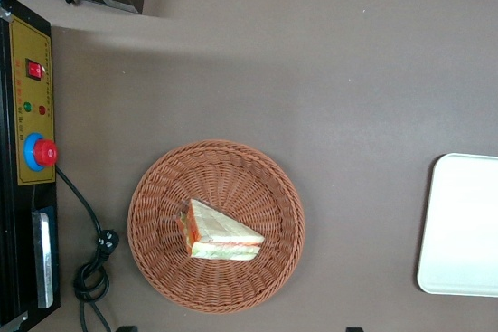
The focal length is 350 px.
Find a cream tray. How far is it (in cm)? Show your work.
Pixel: (494, 225)
Edges: (486, 296), (493, 157)
Size in the image = √((493 - 486)² + (296 - 157)²) = 139 px
Physical size ≈ 26.7 cm
Distance from the camera = focal length · physical size / size in the image = 350 · 26.7 / 139 = 67.2 cm
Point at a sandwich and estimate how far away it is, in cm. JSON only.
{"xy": [221, 237], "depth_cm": 53.1}
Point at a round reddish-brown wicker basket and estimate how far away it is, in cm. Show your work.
Pixel: (215, 301)
Edges: (127, 226), (304, 226)
Size in the image = 304 - 127 = 177 px
Physical size ≈ 29.1 cm
Distance from the camera = focal length · physical size / size in the image = 350 · 29.1 / 177 = 57.5 cm
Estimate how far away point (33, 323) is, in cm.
55.5
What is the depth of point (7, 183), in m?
0.481
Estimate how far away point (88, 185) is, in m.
0.614
